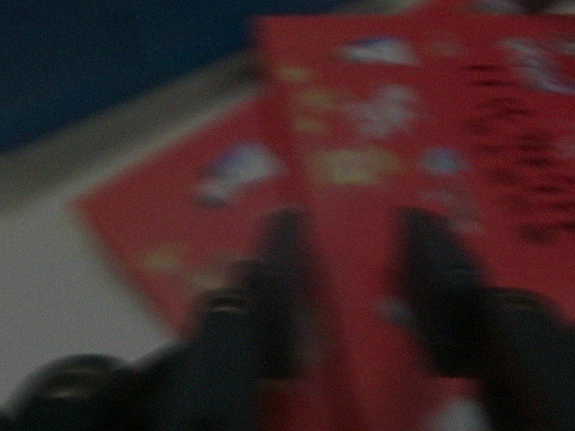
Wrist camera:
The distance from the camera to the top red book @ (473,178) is 0.12m.
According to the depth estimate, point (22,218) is 0.14m from the camera.
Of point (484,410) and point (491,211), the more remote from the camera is point (491,211).
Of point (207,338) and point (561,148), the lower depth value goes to point (207,338).
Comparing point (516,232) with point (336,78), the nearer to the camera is point (516,232).
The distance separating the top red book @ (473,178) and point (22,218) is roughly 0.15m.
